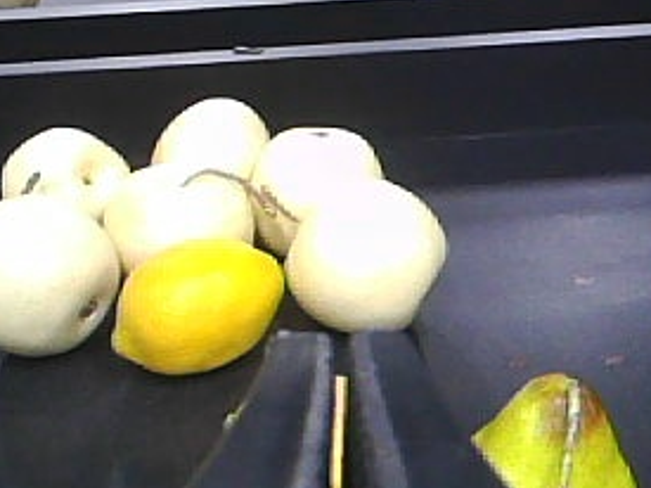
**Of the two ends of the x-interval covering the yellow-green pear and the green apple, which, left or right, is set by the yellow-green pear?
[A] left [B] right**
[B] right

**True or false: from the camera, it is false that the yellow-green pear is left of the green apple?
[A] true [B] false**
[A] true

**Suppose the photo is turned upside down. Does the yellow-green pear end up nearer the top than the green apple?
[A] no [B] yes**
[B] yes

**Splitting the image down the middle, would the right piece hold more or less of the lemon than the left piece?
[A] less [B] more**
[A] less

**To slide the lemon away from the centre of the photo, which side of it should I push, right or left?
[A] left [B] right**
[B] right

